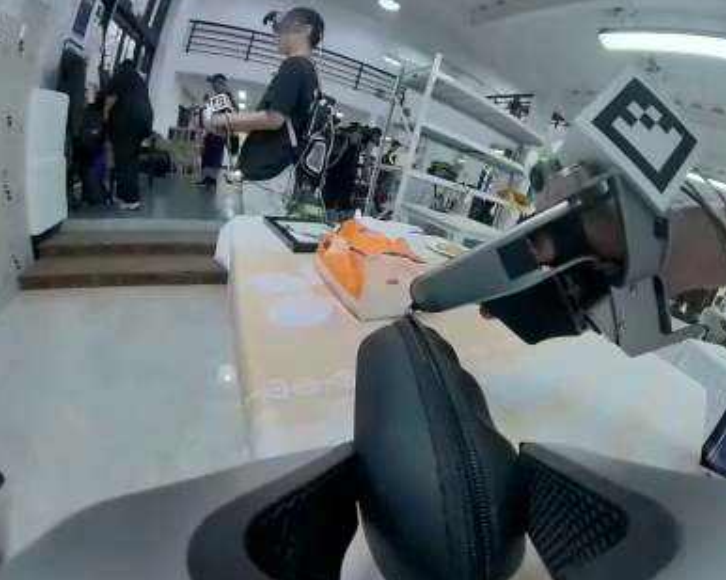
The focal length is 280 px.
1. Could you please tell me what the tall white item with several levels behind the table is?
It is a white metal shelving unit.
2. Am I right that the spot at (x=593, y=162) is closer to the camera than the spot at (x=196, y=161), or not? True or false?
True.
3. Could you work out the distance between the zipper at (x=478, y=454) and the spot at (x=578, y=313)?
0.138 m.
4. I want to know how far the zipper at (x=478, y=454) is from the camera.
0.083 m.
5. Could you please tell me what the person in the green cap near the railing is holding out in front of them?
The cap is actually black or dark.
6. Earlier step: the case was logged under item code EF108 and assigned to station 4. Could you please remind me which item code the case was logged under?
The case was logged under item code EF108.
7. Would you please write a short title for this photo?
Gripper View in a Busy Workspace
